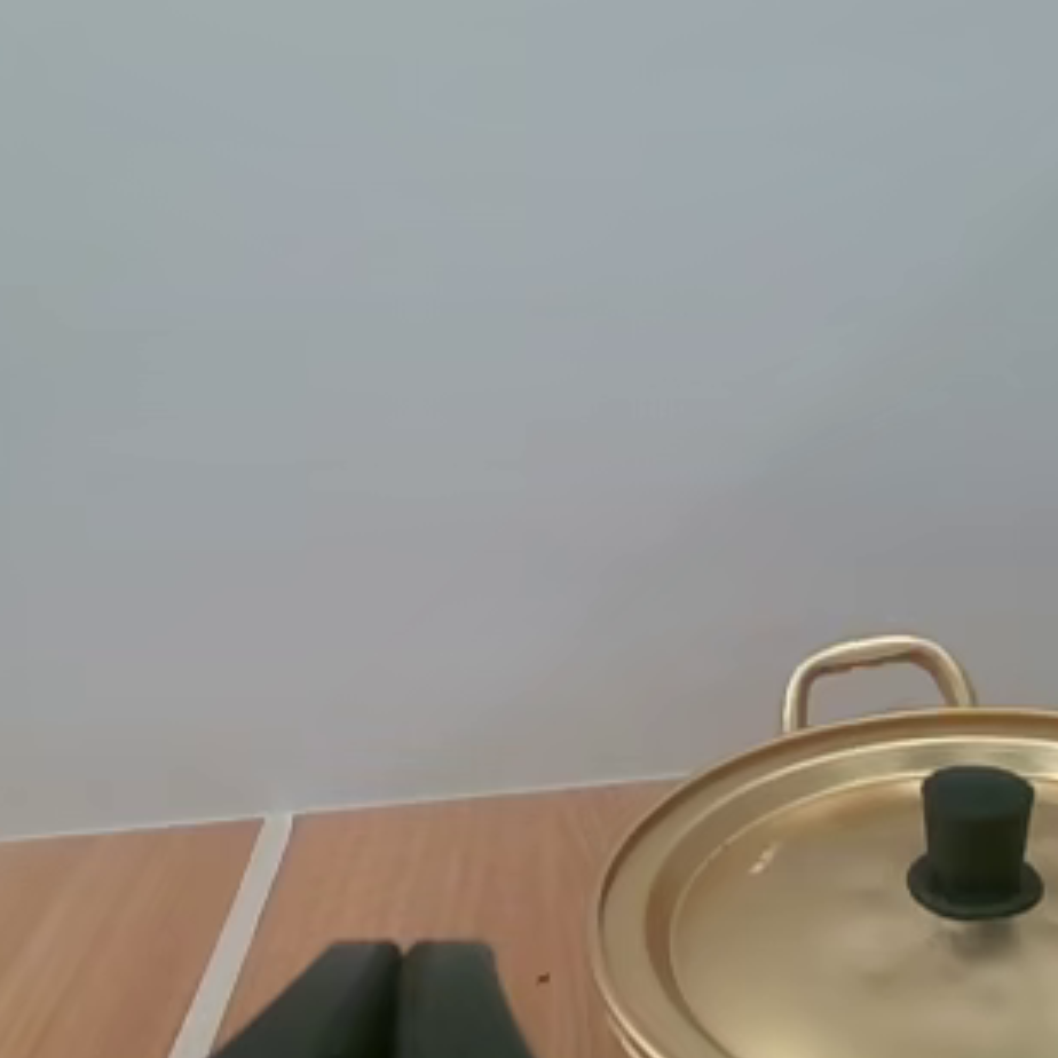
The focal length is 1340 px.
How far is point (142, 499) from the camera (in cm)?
46.9
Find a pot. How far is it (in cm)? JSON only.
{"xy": [1025, 1011], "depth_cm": 25.3}
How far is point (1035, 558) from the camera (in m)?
0.47
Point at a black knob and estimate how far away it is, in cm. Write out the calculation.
Pixel: (973, 874)
Opposite edges: (975, 767), (975, 918)
Size in pixels = 918 - 767 = 151 px
True size ~ 3.1 cm
Distance = focal length * true size / size in pixels = 1340 * 3.1 / 151 = 27.5 cm
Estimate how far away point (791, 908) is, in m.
0.30
